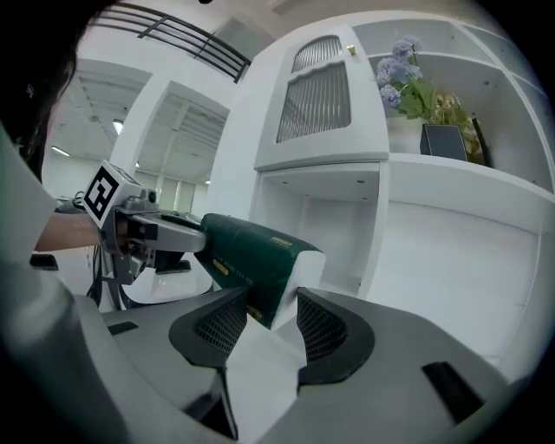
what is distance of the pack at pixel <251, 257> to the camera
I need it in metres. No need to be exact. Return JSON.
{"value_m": 0.11}
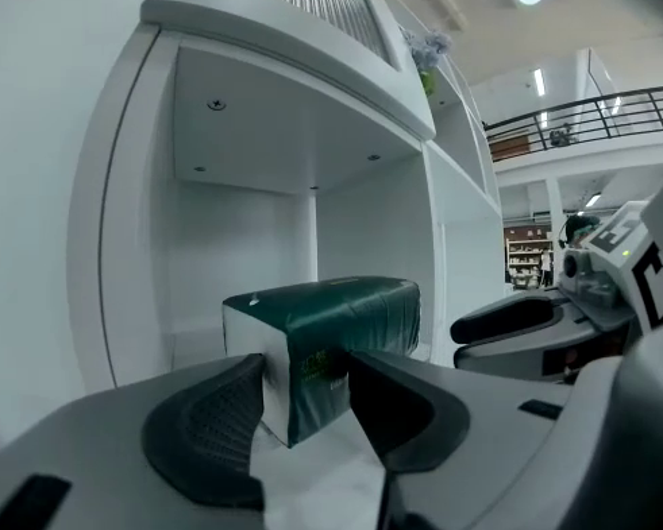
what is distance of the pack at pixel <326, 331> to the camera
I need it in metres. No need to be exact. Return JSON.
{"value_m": 0.09}
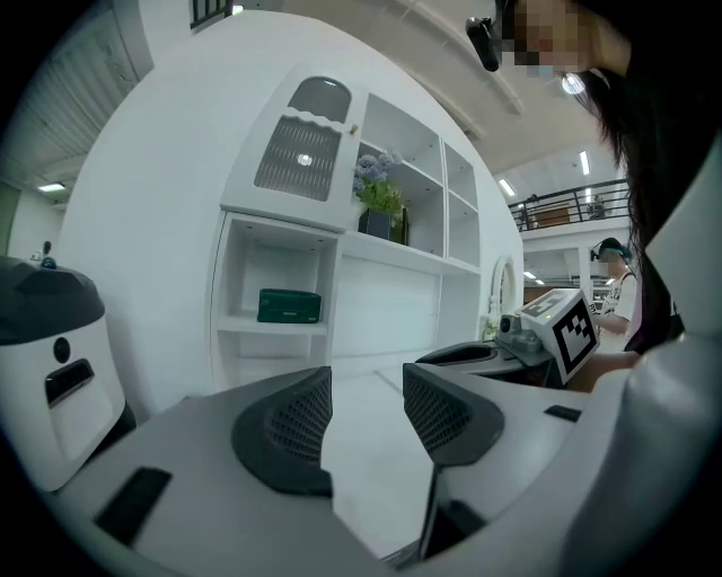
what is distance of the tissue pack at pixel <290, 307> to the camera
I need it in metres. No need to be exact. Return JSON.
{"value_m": 0.41}
